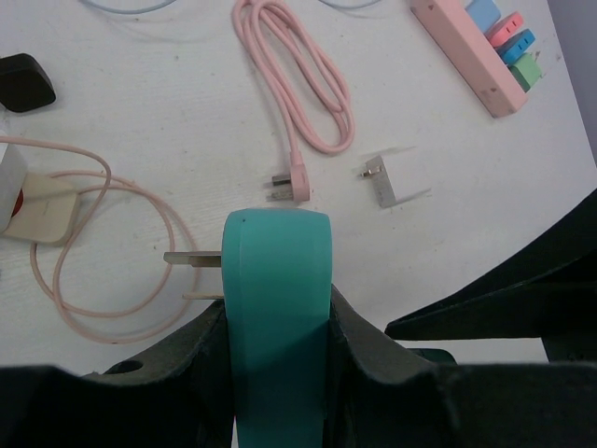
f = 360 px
Q: Need the closer of point (309, 202) and point (444, 275) to the camera.
A: point (309, 202) B: point (444, 275)
A: A: point (309, 202)
Q: Distance of point (444, 275) relative to point (348, 72)?
A: 10.0 cm B: 26.6 cm C: 16.3 cm
A: B: 26.6 cm
Q: Please tell me the depth of point (533, 306) as seen from the camera.
A: 26.1 cm B: 15.5 cm
A: B: 15.5 cm
Q: Is it point (125, 203) or point (348, 72) that's farther from the camera?
A: point (125, 203) B: point (348, 72)
A: B: point (348, 72)
Q: Tell me how far into the scene point (51, 287) sits, measured from the camera.
A: 27.0 cm B: 57.0 cm C: 120.2 cm
A: A: 27.0 cm
Q: i need the depth for point (474, 326)
A: 33.8 cm B: 66.3 cm C: 17.3 cm D: 8.8 cm
A: C: 17.3 cm
